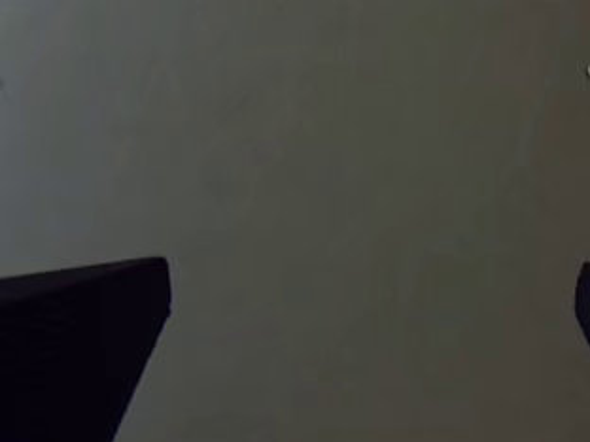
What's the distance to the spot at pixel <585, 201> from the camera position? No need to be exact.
approximately 59 cm

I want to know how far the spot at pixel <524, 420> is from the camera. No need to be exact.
approximately 59 cm

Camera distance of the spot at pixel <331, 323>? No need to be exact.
approximately 59 cm

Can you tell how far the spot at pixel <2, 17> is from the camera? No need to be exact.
approximately 60 cm

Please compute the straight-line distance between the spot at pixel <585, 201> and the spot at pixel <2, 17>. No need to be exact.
approximately 61 cm

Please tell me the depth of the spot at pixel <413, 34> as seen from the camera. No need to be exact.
approximately 59 cm

